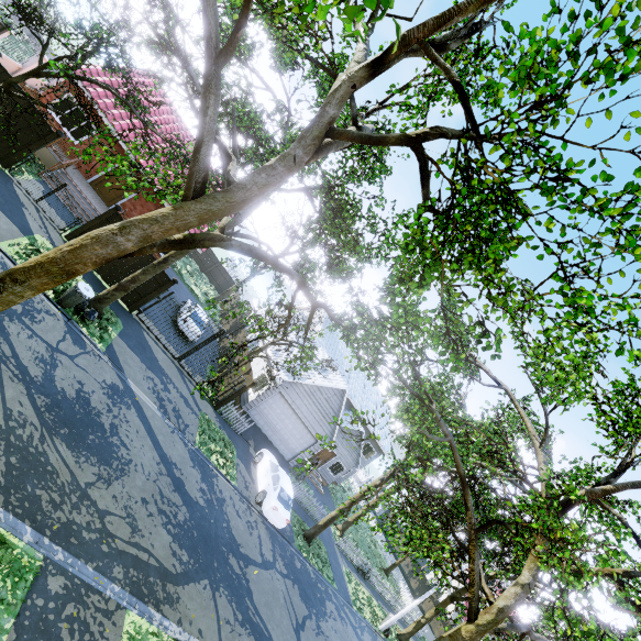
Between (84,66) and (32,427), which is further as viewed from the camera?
(84,66)

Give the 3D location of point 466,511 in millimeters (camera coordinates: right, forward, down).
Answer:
(4118, 9820, 5363)

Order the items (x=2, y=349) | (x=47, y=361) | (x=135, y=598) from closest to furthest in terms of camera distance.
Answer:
(x=135, y=598) < (x=2, y=349) < (x=47, y=361)

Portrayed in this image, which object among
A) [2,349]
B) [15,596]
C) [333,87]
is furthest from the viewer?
[2,349]

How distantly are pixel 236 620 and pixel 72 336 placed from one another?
413 inches

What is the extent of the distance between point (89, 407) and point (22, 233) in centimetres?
702

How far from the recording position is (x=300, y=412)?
23101mm

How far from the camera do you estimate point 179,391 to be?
660 inches

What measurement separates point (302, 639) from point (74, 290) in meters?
15.7

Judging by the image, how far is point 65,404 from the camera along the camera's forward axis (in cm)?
997

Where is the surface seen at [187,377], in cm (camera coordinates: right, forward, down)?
(-687, 1854, 295)

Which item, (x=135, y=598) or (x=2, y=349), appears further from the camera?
(x=2, y=349)

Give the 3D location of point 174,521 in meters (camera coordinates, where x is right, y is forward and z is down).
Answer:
(-4.53, 11.20, 6.25)

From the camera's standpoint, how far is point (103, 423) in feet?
35.8

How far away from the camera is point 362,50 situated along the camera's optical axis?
6.68 metres

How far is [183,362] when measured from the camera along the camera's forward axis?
19.1 metres

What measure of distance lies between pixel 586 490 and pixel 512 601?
3.50 meters

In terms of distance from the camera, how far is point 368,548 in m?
34.2

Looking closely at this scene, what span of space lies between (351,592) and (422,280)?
80.5ft

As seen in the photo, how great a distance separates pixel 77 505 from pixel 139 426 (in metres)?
4.11

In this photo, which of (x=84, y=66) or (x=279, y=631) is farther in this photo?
(x=84, y=66)

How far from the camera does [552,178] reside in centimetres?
483

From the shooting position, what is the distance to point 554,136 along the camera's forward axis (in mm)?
4964
